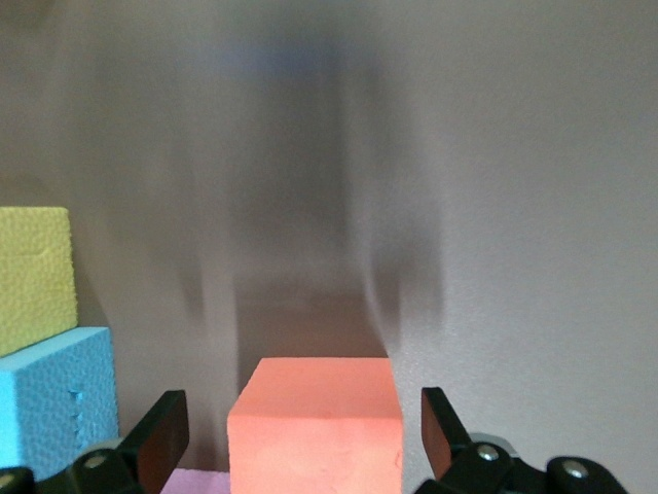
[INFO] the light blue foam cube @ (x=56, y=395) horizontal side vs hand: left
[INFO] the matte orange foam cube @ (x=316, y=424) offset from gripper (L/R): right by 0.006 m
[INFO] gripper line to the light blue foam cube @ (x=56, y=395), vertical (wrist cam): down by 0.002 m
